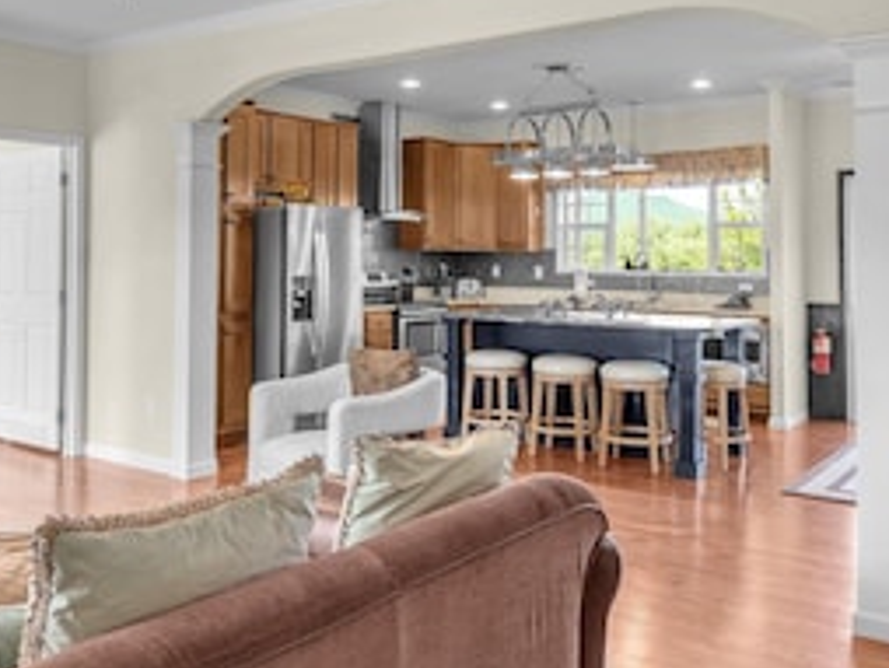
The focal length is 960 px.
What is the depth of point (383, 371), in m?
4.617
